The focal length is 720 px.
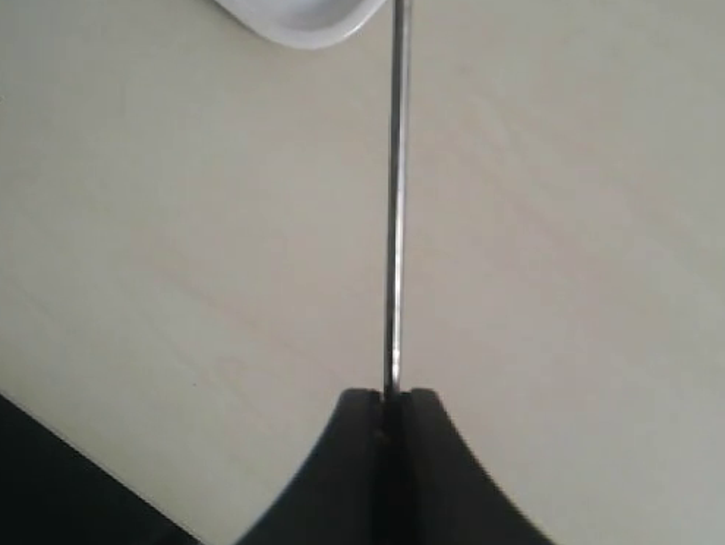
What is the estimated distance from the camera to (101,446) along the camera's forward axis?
0.284m

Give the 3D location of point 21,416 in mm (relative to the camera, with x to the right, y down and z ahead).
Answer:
(-130, 55, 285)

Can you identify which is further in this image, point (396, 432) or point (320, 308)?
point (320, 308)

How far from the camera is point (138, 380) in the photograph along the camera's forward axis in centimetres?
28.4

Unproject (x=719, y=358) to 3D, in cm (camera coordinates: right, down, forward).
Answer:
(13.8, 3.3, 27.8)

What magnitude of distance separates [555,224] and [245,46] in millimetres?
141

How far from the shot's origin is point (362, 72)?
0.926 feet

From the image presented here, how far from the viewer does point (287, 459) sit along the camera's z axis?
11.10 inches

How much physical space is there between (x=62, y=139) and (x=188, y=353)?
0.318 feet

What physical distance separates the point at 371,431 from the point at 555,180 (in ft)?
0.665

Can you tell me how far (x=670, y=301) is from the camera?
27.8 cm

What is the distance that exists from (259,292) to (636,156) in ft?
0.514

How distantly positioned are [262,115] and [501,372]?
0.137m

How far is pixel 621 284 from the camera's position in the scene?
0.279 metres

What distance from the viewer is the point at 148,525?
287 mm

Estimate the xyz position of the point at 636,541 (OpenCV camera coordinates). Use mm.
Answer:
(104, 102, 278)

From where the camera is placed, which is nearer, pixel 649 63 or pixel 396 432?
pixel 396 432

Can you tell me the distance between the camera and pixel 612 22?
0.918 feet

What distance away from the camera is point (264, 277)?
0.928 feet

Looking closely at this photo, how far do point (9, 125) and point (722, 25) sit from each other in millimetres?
282
